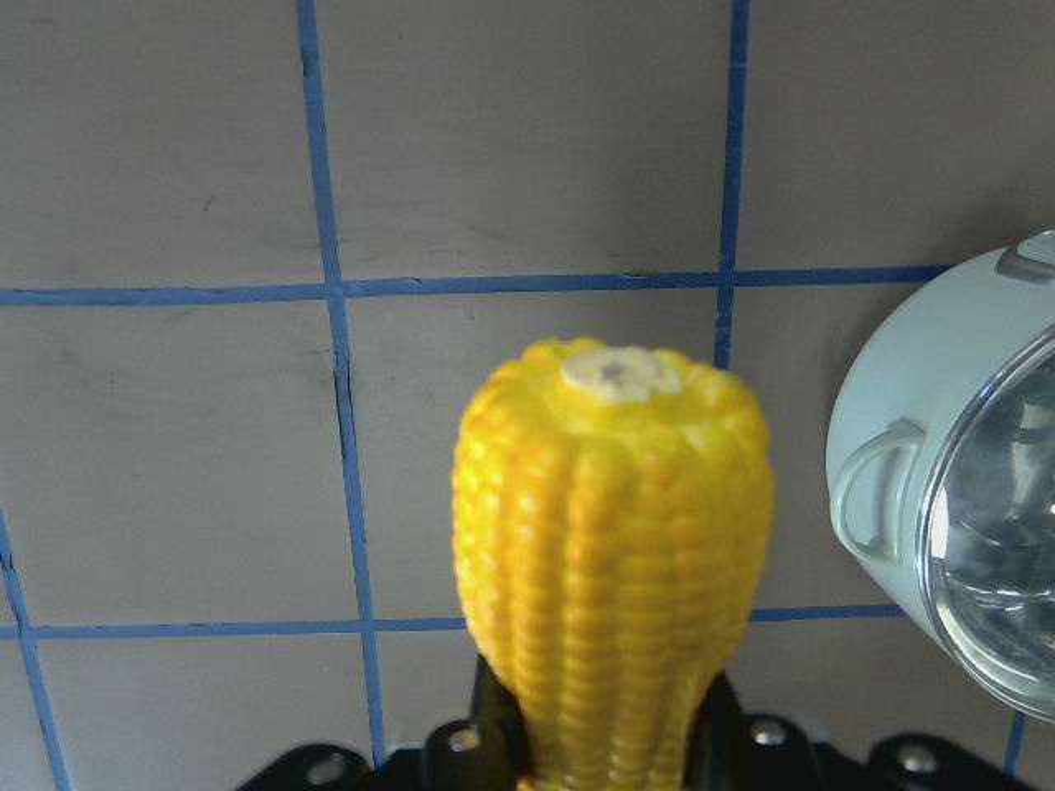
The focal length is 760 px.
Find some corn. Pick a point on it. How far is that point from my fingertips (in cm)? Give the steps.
Where the fingertips would meet: pixel (590, 671), depth ≈ 16.0 cm
Corn: pixel (614, 482), depth ≈ 10.2 cm
Forward = object depth - fingertip depth = 10.2 - 16.0 = -5.8 cm
Right of the fingertips ≈ -0.1 cm
Down from the fingertips ≈ -4.7 cm
Straight-line distance = sqrt(forward^2 + right^2 + down^2) = sqrt((-5.8)^2 + (-0.1)^2 + (-4.7)^2) = 7.5 cm
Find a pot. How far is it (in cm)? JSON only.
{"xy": [943, 419], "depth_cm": 36.8}
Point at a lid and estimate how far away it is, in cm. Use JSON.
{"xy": [968, 511], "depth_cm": 45.6}
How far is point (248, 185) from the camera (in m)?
0.446
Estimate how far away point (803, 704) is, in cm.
56.4
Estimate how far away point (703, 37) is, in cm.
42.7
